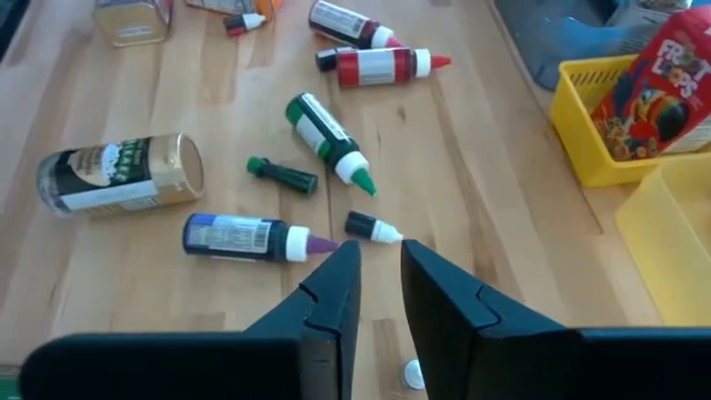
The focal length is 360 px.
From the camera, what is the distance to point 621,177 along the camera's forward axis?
292 millimetres

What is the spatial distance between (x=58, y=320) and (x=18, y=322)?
0.030 metres

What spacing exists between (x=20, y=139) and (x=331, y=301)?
1.483 feet

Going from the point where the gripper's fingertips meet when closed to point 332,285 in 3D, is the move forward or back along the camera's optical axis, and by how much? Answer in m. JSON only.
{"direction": "back", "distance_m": 0.034}

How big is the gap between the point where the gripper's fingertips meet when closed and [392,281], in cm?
18.9

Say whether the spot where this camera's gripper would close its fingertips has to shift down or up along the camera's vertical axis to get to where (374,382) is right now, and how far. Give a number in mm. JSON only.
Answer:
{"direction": "down", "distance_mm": 114}

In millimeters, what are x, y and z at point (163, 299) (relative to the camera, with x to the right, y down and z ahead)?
(-151, 82, 286)

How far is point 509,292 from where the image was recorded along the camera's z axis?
0.285m

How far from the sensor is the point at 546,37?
34.8 cm

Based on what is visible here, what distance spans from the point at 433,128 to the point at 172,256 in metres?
0.267

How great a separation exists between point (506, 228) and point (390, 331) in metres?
0.133

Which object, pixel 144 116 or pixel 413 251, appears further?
pixel 144 116

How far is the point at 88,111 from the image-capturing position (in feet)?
1.242

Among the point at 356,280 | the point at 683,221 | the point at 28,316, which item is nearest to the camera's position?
the point at 356,280

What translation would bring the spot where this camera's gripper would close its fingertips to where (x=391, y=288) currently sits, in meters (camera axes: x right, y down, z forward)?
(0.020, 0.054, 0.178)

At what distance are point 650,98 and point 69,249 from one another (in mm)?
496

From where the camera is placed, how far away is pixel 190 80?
0.397 metres

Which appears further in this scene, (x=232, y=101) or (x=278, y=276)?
(x=232, y=101)

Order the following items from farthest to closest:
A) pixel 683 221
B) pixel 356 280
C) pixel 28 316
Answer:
1. pixel 28 316
2. pixel 683 221
3. pixel 356 280

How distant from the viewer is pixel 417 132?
35.8cm

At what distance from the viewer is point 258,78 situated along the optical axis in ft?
1.299

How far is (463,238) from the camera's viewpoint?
30.5 cm

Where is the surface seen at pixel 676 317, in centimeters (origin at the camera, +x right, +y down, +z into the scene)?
(23.3, 8.7, 25.7)

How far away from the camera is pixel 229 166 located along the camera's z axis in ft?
1.128

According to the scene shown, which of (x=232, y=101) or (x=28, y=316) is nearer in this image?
(x=28, y=316)

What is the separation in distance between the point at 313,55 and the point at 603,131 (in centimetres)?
30.7

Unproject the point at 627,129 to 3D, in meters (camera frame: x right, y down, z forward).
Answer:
(0.237, -0.058, 0.308)
